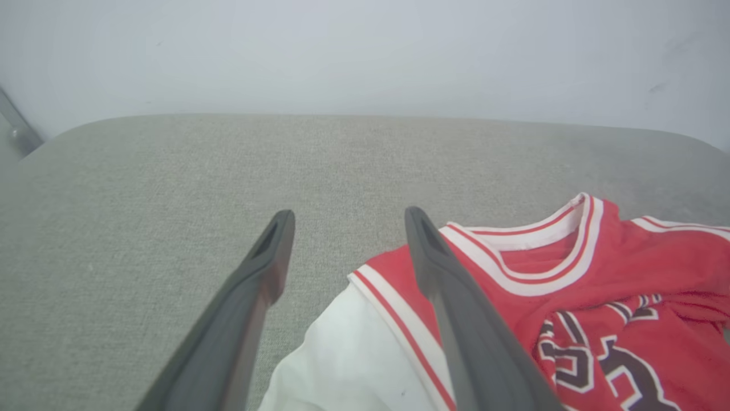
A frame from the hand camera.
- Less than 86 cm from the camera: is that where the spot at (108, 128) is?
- yes
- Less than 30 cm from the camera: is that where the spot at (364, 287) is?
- yes
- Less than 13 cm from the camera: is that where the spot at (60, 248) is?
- no
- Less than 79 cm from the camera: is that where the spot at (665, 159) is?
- yes
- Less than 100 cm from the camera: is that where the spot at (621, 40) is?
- yes
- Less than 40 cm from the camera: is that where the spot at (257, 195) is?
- yes
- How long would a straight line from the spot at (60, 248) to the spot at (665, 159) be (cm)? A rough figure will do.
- approximately 72 cm
